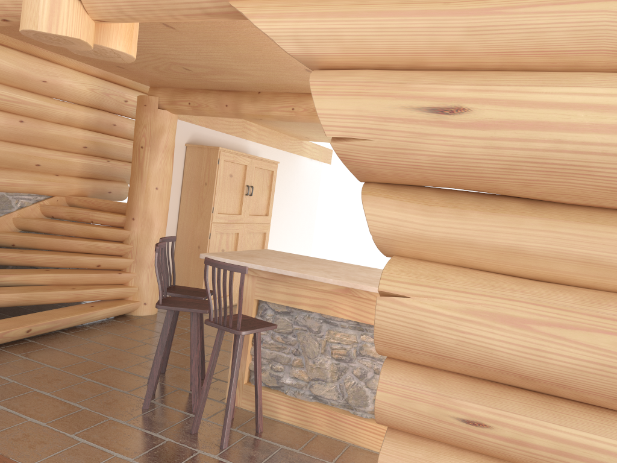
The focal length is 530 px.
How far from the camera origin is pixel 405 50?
2335mm

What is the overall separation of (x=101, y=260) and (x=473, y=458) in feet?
18.9

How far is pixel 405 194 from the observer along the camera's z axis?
240 centimetres

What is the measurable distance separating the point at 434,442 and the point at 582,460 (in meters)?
0.57

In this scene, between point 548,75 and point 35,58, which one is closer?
point 548,75

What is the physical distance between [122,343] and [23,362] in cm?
109

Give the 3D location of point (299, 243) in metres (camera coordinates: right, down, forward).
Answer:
(-0.19, 0.26, 11.93)

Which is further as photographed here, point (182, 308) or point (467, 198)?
point (182, 308)

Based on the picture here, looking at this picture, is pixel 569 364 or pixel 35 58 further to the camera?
pixel 35 58

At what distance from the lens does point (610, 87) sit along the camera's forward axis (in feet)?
6.40

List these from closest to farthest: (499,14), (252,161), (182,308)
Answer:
(499,14) → (182,308) → (252,161)

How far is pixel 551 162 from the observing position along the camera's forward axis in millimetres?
2004

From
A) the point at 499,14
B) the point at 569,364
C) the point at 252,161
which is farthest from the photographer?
the point at 252,161

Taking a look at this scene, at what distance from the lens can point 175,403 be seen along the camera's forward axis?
4.48 meters

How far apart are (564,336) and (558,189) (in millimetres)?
562

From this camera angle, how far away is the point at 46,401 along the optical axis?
4203mm

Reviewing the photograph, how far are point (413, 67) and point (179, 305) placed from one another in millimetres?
2775

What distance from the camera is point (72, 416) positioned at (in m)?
4.00

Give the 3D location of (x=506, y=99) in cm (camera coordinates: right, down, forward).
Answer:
(76, -51, 206)

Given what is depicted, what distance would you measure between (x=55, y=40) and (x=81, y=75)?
4604 mm

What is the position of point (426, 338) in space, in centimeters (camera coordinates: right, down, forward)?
(49, 44, 220)

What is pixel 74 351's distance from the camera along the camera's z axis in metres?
5.44

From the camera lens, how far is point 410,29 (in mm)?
2286
